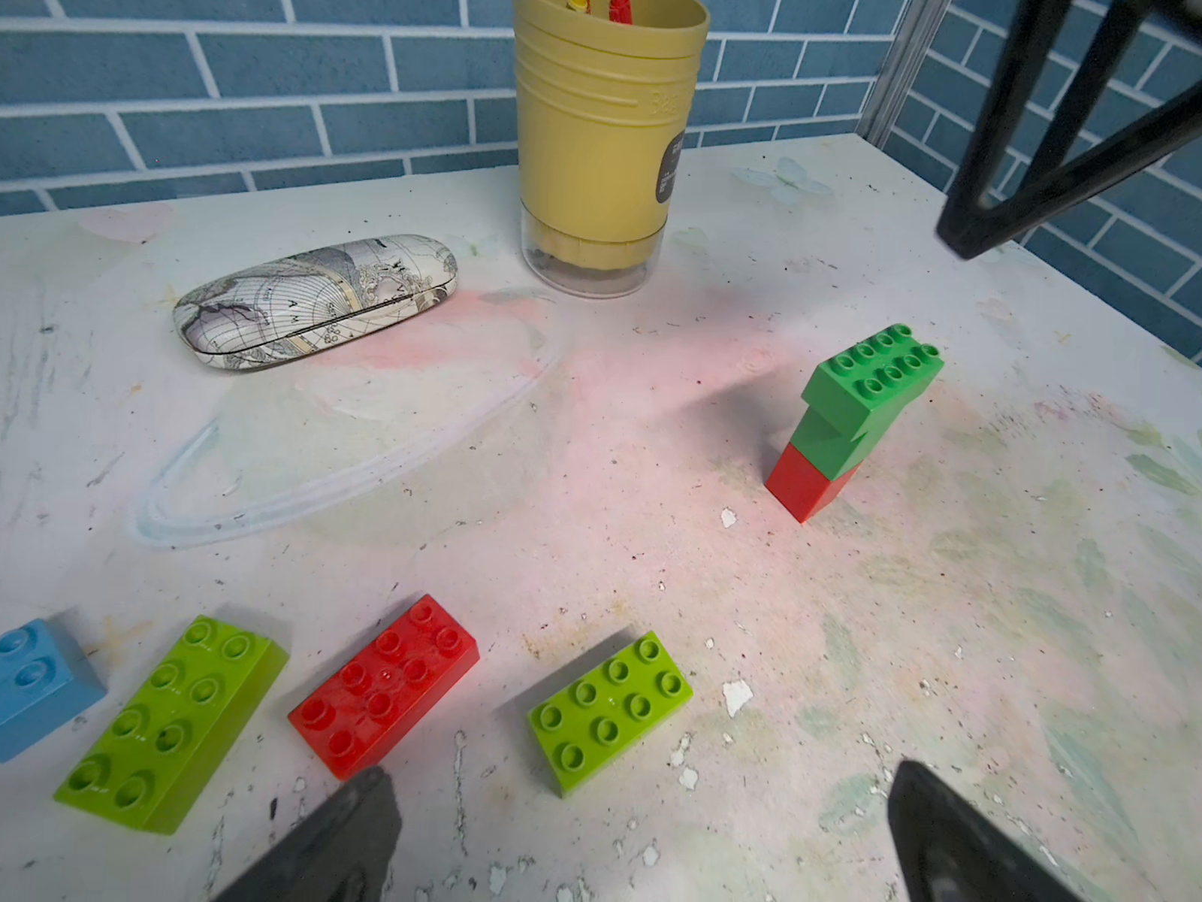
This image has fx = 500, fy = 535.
**Question:** Which side of the lego @ [146, 768] would you tap to send it toward the middle of the picture, left or right? Format: JSON
**Answer:** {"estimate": "left"}

**Question:** Suppose someone stood far beyond both objects, looking straight back toward the camera. Which would be farther from them, the lego @ [146, 768] or the yellow cup? Format: JSON
**Answer:** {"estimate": "the lego"}

**Question:** As a shutter curtain closes across the frame starting from the left, which is hidden last, the yellow cup or the lego @ [146, 768]? Format: JSON
**Answer:** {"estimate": "the yellow cup"}

**Question:** Using a heat-style depth colormap where near is light and far is dark, would the lego @ [146, 768] or the yellow cup be the lighter patch? Answer the lego @ [146, 768] or the yellow cup. Format: JSON
**Answer:** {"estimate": "the lego"}

